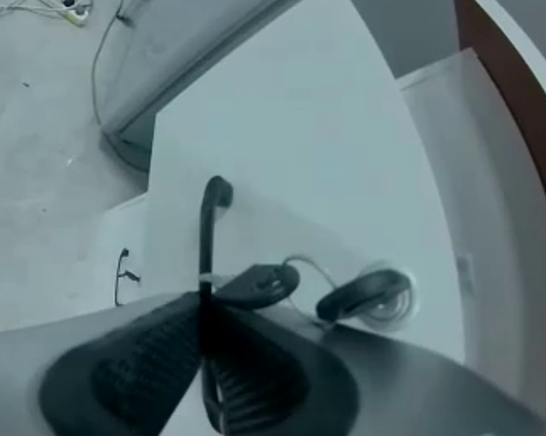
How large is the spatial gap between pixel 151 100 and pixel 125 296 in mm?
400

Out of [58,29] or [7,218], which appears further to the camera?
[58,29]

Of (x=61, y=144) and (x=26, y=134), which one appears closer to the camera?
(x=26, y=134)

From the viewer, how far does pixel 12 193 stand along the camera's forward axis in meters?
0.379

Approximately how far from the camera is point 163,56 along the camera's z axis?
374 mm

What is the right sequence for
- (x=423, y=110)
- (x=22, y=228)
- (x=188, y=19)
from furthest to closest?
(x=22, y=228) > (x=188, y=19) > (x=423, y=110)

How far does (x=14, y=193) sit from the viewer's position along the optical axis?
0.382 meters

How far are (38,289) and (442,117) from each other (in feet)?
2.356

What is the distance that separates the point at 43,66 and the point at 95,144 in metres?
0.282

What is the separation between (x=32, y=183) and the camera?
16.54 inches

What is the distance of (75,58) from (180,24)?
46.5 centimetres

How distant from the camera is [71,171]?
0.505m

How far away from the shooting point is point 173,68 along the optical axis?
38.2 cm

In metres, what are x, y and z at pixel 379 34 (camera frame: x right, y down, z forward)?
(0.206, -0.307, 0.382)

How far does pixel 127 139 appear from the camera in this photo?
1.995 ft

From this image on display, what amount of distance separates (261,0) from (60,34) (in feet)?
2.288

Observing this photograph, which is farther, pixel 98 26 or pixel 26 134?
pixel 98 26

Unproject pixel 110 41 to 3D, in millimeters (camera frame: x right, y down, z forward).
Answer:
(-539, -606, 626)

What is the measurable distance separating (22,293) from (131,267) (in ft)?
0.901

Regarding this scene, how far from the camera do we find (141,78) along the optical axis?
0.415 metres

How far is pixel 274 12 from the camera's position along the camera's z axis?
0.312 m

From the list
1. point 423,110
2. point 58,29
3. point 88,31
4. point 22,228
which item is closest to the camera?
point 423,110

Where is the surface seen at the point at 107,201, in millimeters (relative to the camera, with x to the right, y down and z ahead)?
(-432, -30, 584)
